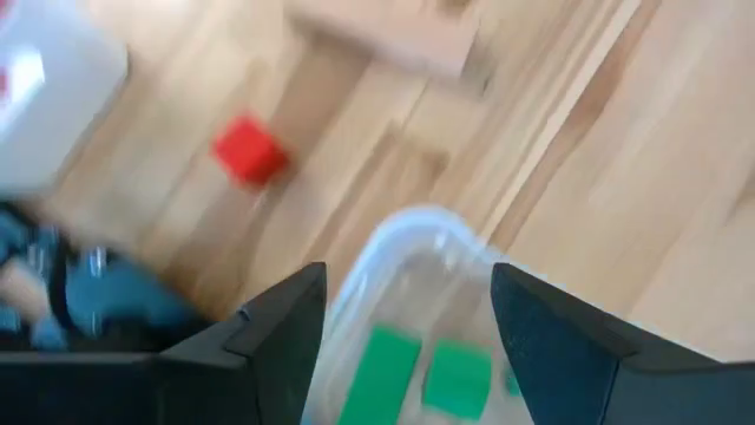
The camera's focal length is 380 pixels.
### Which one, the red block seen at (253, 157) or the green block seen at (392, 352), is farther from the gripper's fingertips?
The red block

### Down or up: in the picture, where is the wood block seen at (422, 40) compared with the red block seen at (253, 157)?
Up

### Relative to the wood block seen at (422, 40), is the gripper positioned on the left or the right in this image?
Left

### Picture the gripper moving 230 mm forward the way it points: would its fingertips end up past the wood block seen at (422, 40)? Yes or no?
Yes

